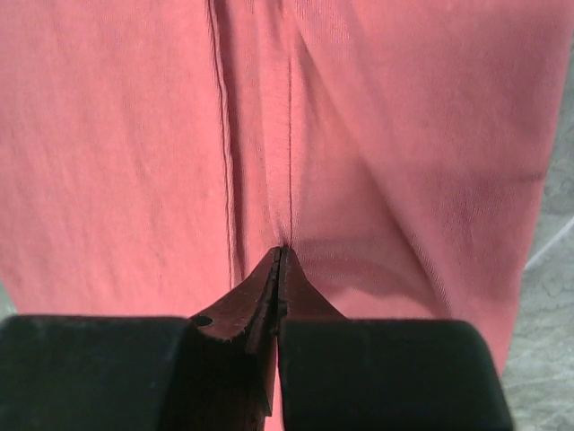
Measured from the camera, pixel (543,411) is 7 in away.
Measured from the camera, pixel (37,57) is 6 in away.
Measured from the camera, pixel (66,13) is 5 in away.
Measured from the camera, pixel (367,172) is 5 in away.
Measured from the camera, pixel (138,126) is 6 in away.
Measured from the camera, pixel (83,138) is 6 in away.
